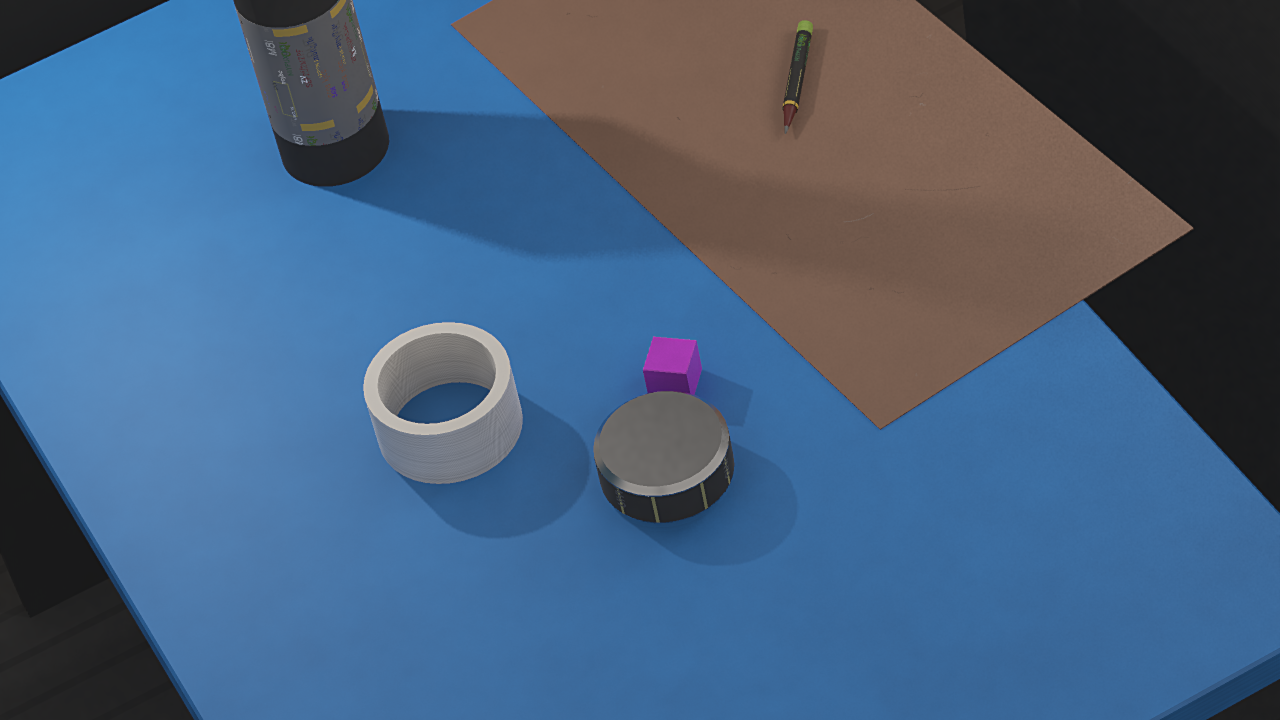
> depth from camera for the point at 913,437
2.32 meters
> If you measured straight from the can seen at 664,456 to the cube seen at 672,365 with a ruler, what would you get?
0.08 meters
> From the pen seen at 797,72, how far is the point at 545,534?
0.41 meters
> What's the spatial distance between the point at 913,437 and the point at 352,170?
0.46 meters
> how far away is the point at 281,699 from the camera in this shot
2.25 meters
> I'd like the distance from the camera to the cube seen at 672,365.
2.35 meters
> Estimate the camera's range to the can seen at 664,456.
2.29 meters
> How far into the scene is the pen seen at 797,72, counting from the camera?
2.53 meters
